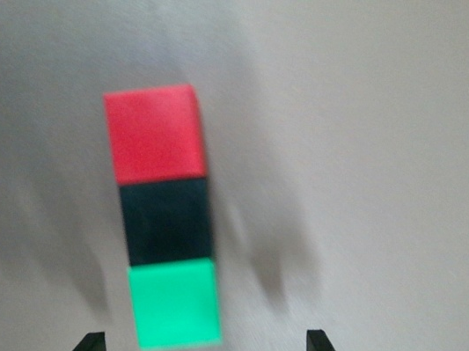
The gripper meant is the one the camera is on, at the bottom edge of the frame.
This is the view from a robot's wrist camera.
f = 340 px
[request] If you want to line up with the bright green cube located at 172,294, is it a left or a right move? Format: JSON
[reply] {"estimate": "left"}
